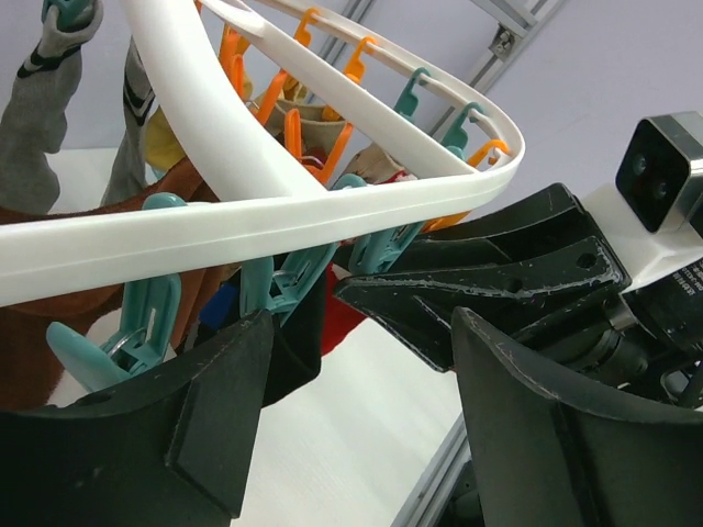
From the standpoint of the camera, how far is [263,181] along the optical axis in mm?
121

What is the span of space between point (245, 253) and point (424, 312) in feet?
0.387

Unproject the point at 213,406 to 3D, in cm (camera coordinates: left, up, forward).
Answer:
(3.1, -3.1, 9.3)

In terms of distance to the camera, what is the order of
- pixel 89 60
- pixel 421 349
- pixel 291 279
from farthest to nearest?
pixel 89 60
pixel 421 349
pixel 291 279

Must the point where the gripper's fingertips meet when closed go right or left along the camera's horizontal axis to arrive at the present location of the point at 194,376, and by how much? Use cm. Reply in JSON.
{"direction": "left", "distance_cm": 3.4}

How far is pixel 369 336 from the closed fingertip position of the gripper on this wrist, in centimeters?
62.3

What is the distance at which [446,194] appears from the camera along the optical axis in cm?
15.8

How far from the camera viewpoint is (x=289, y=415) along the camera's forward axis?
1.877 feet

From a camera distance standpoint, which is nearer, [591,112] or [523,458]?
[523,458]

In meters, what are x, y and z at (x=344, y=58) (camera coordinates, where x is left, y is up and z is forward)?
(0.026, 0.415, 0.861)

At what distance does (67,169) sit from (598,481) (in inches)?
28.92

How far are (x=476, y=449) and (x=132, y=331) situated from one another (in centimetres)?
10.4

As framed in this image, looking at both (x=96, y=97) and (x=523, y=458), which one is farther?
(x=96, y=97)

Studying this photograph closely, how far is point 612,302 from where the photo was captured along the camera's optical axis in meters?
0.189

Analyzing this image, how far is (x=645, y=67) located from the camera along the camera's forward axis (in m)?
0.576

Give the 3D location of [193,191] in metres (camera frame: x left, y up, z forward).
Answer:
(0.097, 0.043, 0.254)

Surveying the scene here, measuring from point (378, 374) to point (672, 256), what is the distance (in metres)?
0.572

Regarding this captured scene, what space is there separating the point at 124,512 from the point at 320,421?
0.558 m

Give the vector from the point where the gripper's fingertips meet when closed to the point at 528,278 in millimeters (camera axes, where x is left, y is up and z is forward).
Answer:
(-75, 13, 40)

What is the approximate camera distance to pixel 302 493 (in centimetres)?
51.4

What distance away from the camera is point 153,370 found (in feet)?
0.301

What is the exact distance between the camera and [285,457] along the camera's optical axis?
530 mm

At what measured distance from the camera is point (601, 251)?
184 millimetres

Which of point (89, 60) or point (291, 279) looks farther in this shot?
point (89, 60)

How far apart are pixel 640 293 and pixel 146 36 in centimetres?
26.5

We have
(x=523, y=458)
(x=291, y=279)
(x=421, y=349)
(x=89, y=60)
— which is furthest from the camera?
(x=89, y=60)

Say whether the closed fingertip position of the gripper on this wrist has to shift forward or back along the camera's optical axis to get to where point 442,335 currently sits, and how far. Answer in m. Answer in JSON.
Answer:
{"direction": "forward", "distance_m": 0.072}
